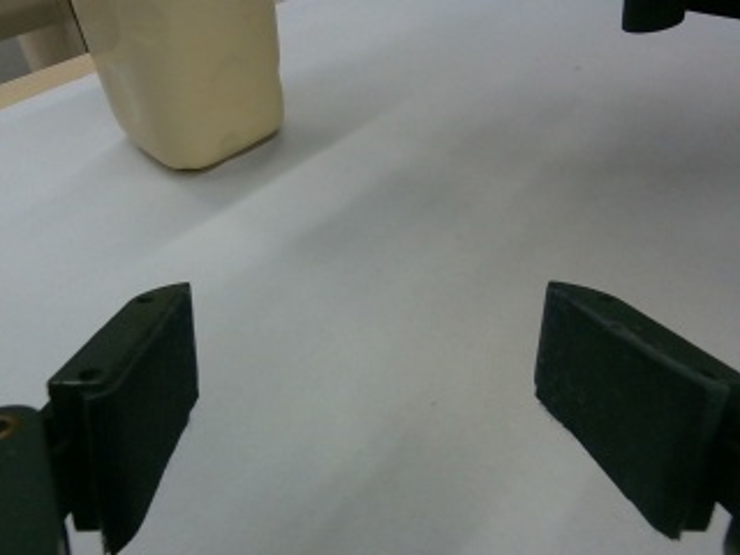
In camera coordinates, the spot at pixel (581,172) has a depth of 0.289 m.
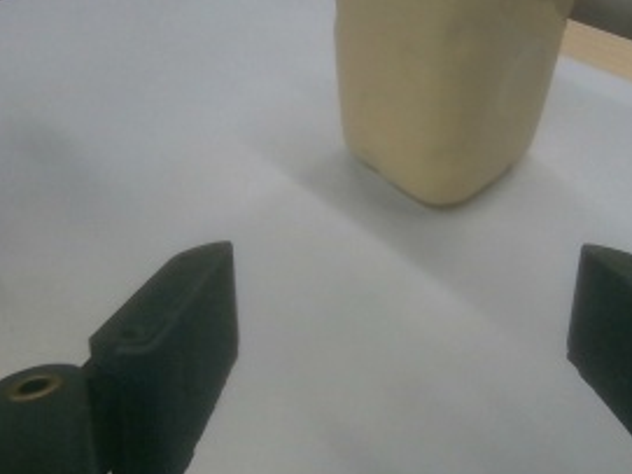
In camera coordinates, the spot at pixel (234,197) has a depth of 0.271 m.
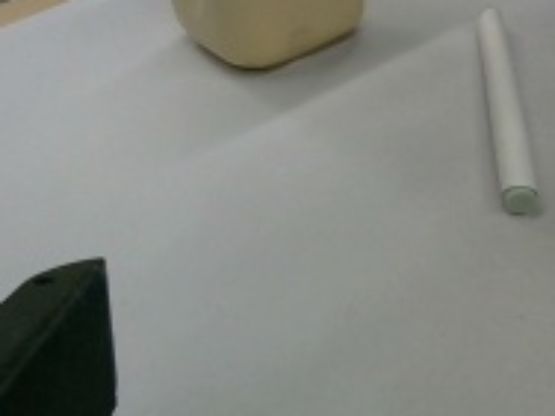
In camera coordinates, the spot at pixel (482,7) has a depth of 0.357 m.
